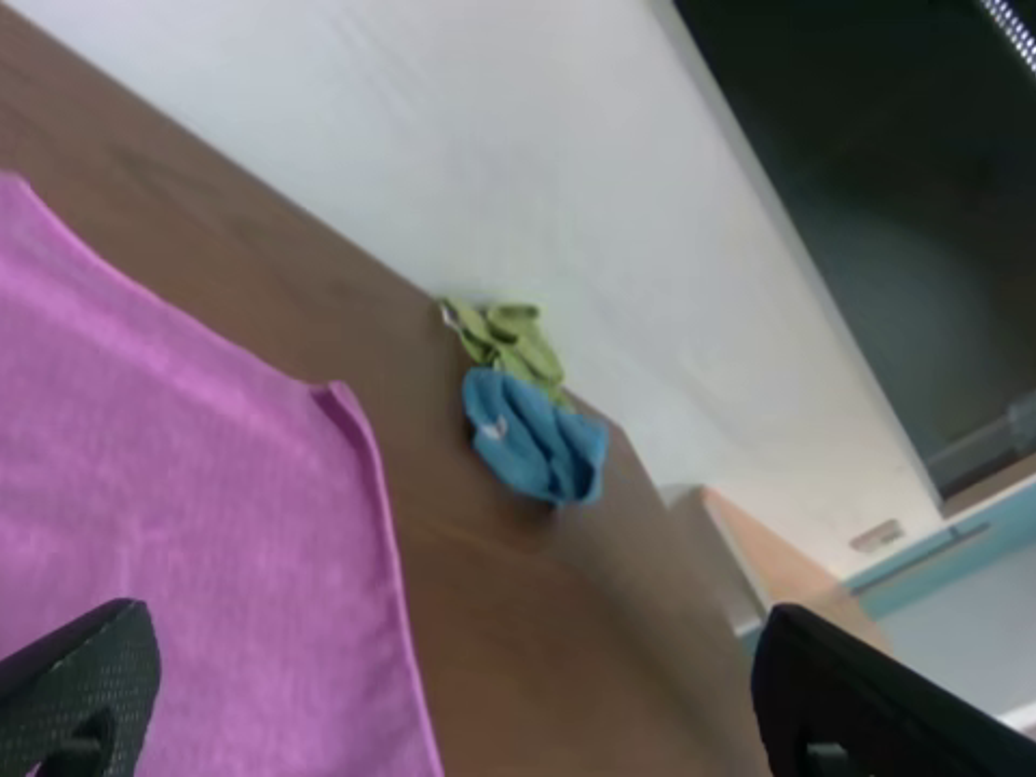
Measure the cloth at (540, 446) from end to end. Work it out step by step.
Actual size ≈ 15.7 cm
Endpoints: (464, 408), (599, 475)
Size in pixels = √((599 − 464)² + (475 − 408)²) = 151 px
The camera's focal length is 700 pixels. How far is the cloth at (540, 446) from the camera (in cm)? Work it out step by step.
Depth = focal length × actual size ÷ size in pixels = 700 × 15.7 ÷ 151 = 72.8 cm
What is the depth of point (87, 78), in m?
0.503
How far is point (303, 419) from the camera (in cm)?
46.0
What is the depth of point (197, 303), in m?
0.447
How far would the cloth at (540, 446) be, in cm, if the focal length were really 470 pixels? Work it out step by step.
Depth = focal length × actual size ÷ size in pixels = 470 × 15.7 ÷ 151 = 48.9 cm
